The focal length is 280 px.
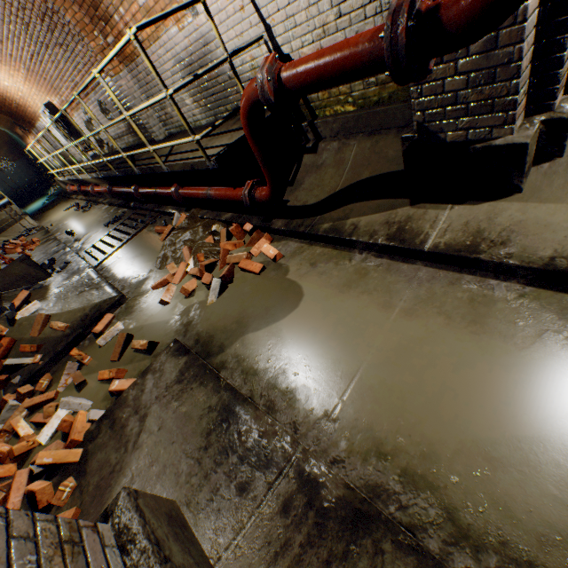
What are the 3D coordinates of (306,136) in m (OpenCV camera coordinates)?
(0.31, -2.01, 3.86)

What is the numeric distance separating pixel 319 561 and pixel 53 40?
375 inches

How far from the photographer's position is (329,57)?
171cm

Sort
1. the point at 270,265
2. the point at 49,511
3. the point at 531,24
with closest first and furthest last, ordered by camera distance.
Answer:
1. the point at 531,24
2. the point at 49,511
3. the point at 270,265

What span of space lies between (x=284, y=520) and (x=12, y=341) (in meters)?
4.39

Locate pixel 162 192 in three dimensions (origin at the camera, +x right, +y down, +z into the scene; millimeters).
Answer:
(-2234, -1694, 5238)

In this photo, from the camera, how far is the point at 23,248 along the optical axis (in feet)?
26.0

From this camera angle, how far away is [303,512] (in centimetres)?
138

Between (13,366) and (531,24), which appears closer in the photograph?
(531,24)

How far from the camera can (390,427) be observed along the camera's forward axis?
1603mm

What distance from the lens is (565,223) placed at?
1852mm

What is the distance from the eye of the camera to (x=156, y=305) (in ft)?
11.6

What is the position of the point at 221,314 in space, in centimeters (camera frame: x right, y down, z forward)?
(-64, 31, 290)

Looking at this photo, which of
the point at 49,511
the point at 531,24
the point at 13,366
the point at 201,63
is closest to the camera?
the point at 531,24

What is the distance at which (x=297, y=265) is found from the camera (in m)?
2.93

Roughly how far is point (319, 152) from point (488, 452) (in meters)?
3.44

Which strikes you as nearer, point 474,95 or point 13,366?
point 474,95

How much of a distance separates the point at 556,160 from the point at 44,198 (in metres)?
23.8

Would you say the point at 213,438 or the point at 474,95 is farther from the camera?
the point at 474,95

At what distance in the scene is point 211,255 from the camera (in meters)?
3.67

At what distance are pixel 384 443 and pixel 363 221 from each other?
6.30 feet

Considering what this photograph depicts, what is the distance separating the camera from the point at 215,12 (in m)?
3.46

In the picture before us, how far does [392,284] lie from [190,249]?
2864mm
